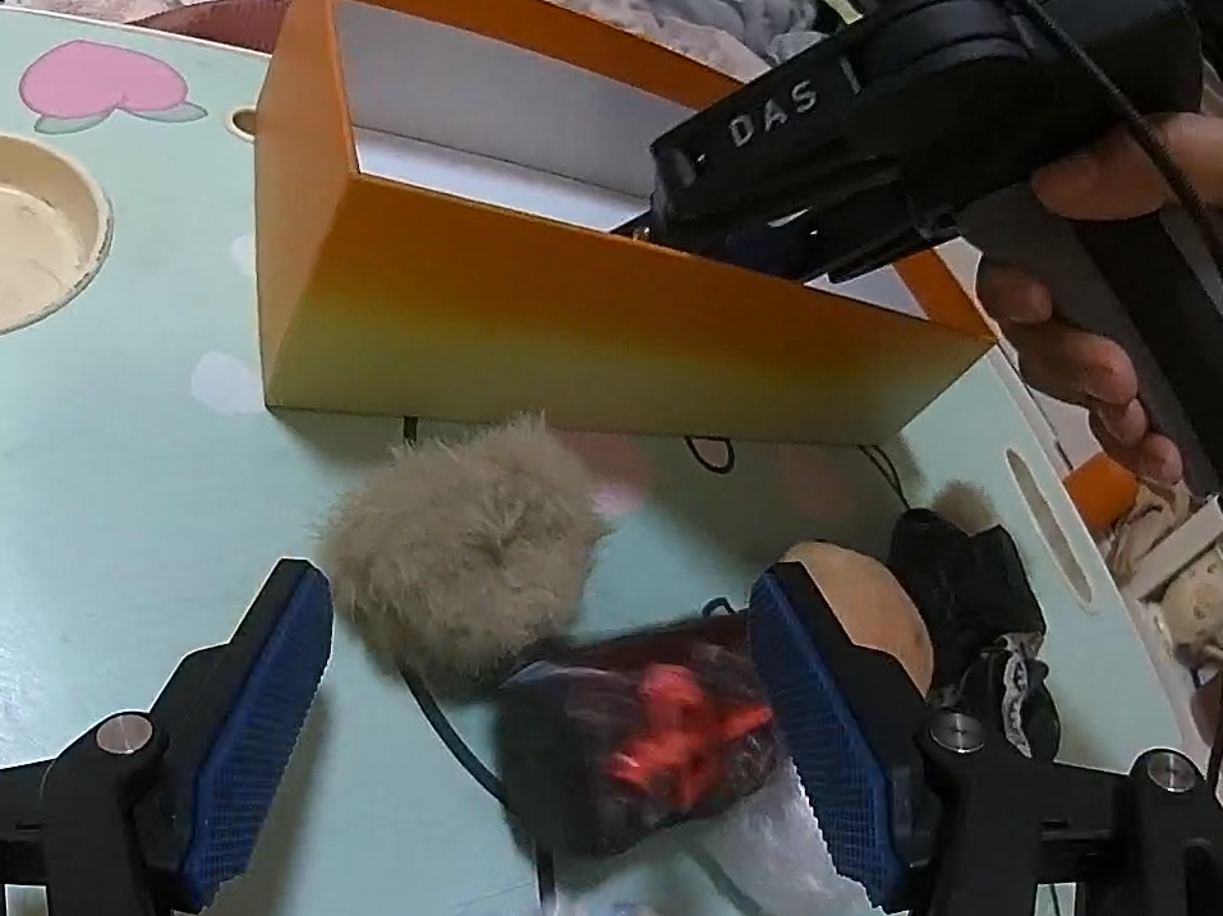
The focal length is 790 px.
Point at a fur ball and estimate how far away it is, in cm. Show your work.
Location: (458, 555)
Endpoints: (403, 448), (530, 645)
Size in the image = sqrt((530 - 403)^2 + (645 - 448)^2) = 234 px
True size ≈ 4.6 cm
Depth = focal length * true size / size in the image = 790 * 4.6 / 234 = 15.5 cm
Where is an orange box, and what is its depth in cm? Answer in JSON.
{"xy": [458, 133], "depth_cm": 27.8}
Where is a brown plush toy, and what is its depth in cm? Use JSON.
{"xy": [855, 583], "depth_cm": 18.1}
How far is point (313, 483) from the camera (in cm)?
17.0
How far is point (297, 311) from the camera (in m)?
0.157
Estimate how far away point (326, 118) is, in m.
0.155
